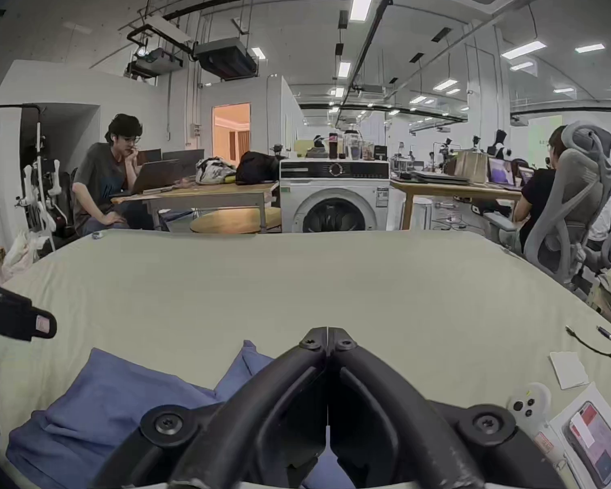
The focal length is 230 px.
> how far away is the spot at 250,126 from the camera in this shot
About 539.2 cm from the camera.
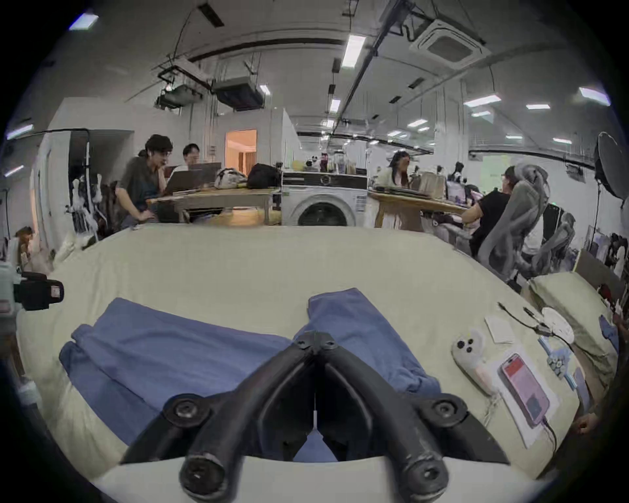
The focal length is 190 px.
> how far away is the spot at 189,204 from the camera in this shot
About 107.5 cm from the camera.
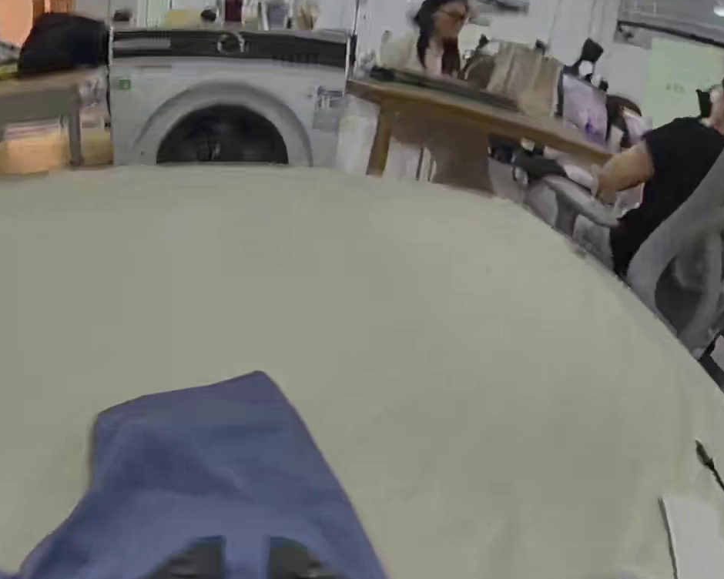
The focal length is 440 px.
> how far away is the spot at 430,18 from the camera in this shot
About 175.6 cm from the camera.
